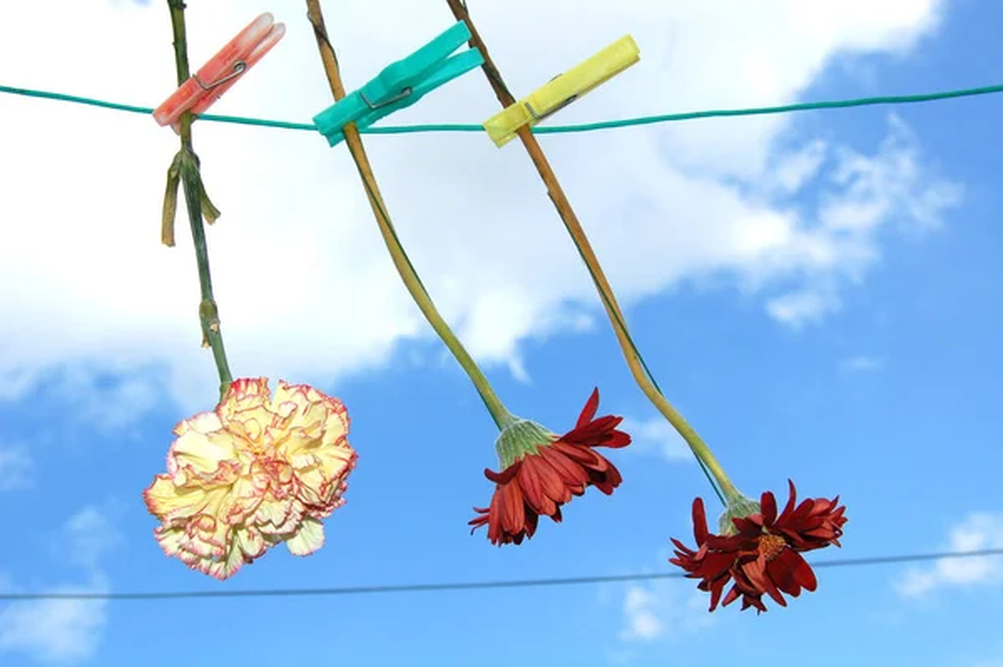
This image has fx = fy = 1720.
est. length of the yellow clothespin at <564, 91>:
7.1 cm
the dark red chrysanthemum at <761, 550> / the pink clothespin at <221, 71> distance:
29.3 cm
width of the pink clothespin at <221, 71> in scene:
1.4 cm
the yellow clothespin at <564, 91> width (real):
1.2 cm
the dark red chrysanthemum at <761, 550> actual length:
6.3 cm
